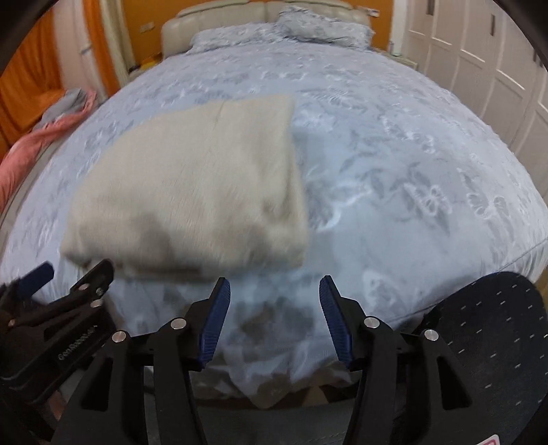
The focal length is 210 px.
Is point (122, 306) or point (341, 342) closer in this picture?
point (341, 342)

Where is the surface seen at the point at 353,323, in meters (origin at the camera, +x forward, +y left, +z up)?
(0.076, -0.032, -0.037)

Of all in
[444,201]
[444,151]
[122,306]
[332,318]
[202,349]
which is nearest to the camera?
[202,349]

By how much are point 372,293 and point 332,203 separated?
96 millimetres

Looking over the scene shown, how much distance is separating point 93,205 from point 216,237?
12.5cm

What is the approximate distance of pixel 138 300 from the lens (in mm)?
165

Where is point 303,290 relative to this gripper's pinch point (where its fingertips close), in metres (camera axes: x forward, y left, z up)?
(0.037, -0.022, -0.011)

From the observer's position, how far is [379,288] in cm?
16.3

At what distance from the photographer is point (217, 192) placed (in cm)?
14.1

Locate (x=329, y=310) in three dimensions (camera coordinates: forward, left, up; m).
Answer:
(0.100, -0.028, -0.040)

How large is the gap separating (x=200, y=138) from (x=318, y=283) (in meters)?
0.174

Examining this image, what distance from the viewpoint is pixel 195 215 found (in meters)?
0.131

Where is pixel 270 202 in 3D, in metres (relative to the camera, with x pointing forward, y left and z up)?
(0.137, 0.003, 0.018)

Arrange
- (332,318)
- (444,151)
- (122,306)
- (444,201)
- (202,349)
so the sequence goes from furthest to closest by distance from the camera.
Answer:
(444,151), (444,201), (122,306), (332,318), (202,349)

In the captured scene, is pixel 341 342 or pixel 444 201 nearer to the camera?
pixel 341 342

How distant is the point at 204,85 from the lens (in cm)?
47.2

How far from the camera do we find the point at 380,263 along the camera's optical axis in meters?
0.173

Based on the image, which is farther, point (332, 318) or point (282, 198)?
point (282, 198)

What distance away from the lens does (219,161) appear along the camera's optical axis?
0.164 meters

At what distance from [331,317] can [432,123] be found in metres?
0.505

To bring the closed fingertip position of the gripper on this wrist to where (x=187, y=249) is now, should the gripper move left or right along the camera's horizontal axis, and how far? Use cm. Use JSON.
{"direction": "left", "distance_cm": 5.7}

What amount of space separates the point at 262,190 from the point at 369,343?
11.2 cm

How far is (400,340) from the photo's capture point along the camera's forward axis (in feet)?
0.213

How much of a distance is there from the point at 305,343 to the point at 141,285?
158 millimetres

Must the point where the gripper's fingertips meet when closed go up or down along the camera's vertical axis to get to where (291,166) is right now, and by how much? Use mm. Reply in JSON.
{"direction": "up", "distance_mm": 89}

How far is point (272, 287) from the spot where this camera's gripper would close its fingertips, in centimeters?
4.1

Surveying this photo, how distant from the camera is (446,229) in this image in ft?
0.613
